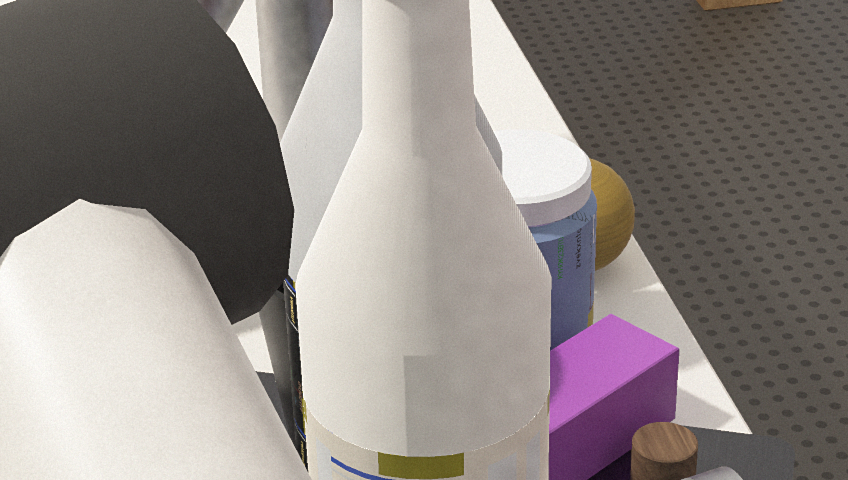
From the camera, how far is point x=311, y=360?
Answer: 528 mm, roughly.
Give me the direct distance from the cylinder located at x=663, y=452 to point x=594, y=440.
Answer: Around 29 mm.
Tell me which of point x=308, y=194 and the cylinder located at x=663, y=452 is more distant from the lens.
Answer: the cylinder located at x=663, y=452
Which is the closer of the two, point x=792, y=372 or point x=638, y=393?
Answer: Point x=638, y=393 is closer to the camera.
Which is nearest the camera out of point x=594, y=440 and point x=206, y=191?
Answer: Point x=206, y=191 is closer to the camera.
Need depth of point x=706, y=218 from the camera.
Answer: I'd estimate 2672 mm.
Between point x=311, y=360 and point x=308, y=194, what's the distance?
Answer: 70 mm or so.
